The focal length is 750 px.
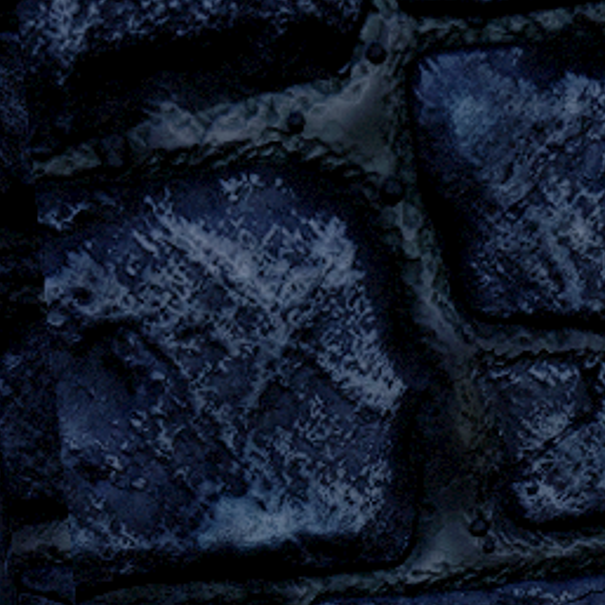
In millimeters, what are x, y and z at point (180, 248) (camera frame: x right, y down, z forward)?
(-219, -97, 1294)

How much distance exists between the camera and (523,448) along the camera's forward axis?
1556mm

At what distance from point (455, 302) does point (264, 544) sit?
1.92 ft

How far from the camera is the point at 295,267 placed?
135 centimetres

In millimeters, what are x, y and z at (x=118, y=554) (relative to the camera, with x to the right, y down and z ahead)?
(-355, 474, 1424)

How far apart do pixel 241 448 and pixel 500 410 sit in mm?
497

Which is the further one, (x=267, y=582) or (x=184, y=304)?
(x=267, y=582)

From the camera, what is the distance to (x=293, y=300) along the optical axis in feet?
4.49

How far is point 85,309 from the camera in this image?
1285mm

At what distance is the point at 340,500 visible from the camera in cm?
150

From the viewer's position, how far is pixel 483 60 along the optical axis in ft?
4.36

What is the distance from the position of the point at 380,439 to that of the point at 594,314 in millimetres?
460

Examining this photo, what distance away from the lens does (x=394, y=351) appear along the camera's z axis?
1441mm

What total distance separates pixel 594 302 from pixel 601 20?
50 cm

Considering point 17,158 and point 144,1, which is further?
point 17,158

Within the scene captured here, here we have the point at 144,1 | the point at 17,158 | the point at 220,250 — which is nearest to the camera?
the point at 144,1

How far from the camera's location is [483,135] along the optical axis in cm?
137

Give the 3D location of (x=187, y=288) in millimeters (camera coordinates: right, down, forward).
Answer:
(-210, -28, 1317)

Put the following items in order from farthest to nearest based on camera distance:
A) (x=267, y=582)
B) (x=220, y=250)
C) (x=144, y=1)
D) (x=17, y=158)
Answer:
(x=267, y=582), (x=17, y=158), (x=220, y=250), (x=144, y=1)

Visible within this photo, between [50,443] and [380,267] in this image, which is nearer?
[380,267]

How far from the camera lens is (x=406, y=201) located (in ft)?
4.48

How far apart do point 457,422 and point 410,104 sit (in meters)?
0.60

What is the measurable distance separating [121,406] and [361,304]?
472 millimetres
